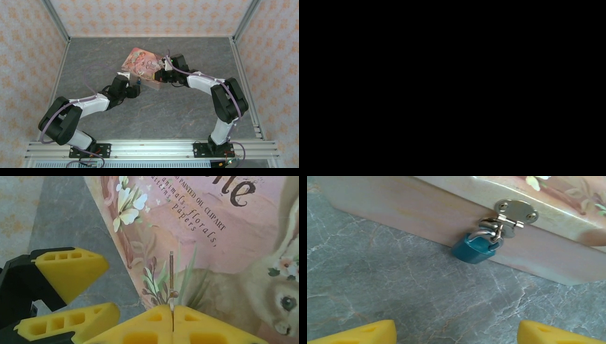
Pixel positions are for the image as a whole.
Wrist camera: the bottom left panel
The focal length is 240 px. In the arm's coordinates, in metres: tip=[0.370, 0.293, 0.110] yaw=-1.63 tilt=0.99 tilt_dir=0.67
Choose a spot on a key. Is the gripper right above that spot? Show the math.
Key: pixel (171, 278)
Going straight down, the gripper lands at: (190, 315)
Gap right in the image ≈ -0.011 m
Gap up in the image ≈ 0.014 m
Image right, in the arm's axes = (cos(yaw), sin(yaw)) = (cos(-1.63), sin(-1.63)) = (-0.059, -0.998)
Image up, in the arm's axes = (-sin(yaw), cos(yaw)) = (0.998, -0.059)
Move = gap right × image right + gap up × image up = -0.011 × (-0.059, -0.998) + 0.014 × (0.998, -0.059) = (0.015, 0.010) m
New position = tip + move = (0.370, 0.293) + (0.015, 0.010) = (0.385, 0.303) m
Distance to move = √(0.015² + 0.010²) = 0.018 m
Lined up (within 0.02 m)? 0.018 < 0.02, so yes
